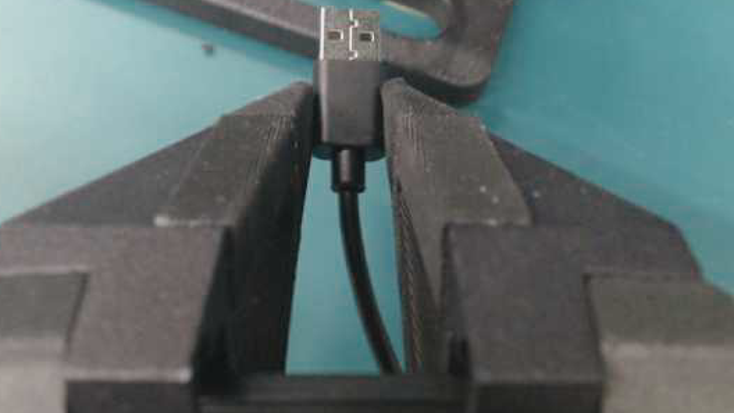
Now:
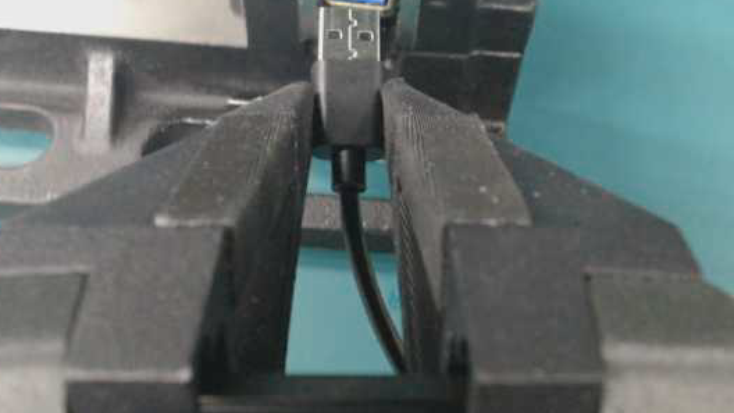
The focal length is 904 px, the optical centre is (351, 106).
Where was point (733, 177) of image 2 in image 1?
[722, 101]
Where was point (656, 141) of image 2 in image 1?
[659, 52]
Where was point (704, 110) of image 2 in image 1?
[716, 38]
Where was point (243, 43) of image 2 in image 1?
out of view
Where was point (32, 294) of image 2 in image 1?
on the gripper
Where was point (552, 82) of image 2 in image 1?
out of view
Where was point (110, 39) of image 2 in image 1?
out of view
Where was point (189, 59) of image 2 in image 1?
out of view
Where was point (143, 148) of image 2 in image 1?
out of view
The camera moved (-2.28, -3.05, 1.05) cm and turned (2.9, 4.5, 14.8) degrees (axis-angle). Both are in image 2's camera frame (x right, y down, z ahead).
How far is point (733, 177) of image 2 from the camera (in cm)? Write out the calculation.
Match in image 1: (722, 101)
Lens distortion: small
Without the rotation = (722, 101) rotated by (-2.9, -4.5, -14.8) degrees = (634, 63)
Parallax in y = 63 - 177 = -114 px
Pixels from centre = 63 - 106 = -43 px
Depth = (focal length * move down - pixels from centre * move ahead) / parallax = (904 * (-3.05) - (-43) * 1.05) / (-114) = (-2757.2 - (-45.15)) / (-114) = -2712.05 / (-114) = 23.8 cm
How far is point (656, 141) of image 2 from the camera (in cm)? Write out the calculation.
Match in image 1: (659, 52)
Lens distortion: small
Without the rotation = (659, 52) rotated by (-2.9, -4.5, -14.8) degrees = (564, 32)
Parallax in y = 32 - 141 = -109 px
Pixels from centre = 32 - 106 = -74 px
Depth = (focal length * move down - pixels from centre * move ahead) / parallax = (904 * (-3.05) - (-74) * 1.05) / (-109) = (-2757.2 - (-77.7)) / (-109) = -2679.5 / (-109) = 24.6 cm
